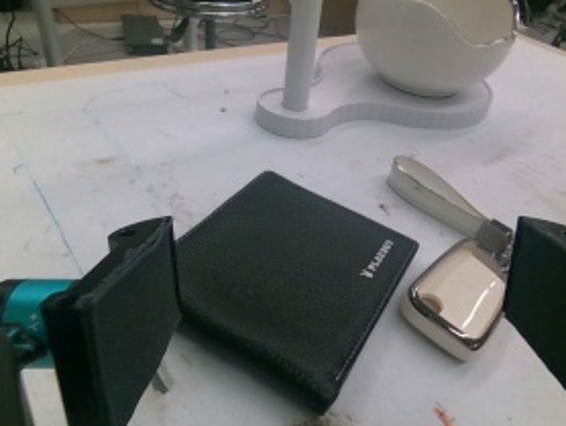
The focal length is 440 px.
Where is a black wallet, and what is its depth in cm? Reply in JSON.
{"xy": [292, 265], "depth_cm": 20.7}
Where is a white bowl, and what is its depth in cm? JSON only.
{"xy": [436, 39], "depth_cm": 33.0}
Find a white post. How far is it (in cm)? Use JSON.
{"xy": [308, 27], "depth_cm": 29.6}
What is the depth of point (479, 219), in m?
0.254
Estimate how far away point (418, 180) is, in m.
0.274
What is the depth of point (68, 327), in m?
0.065
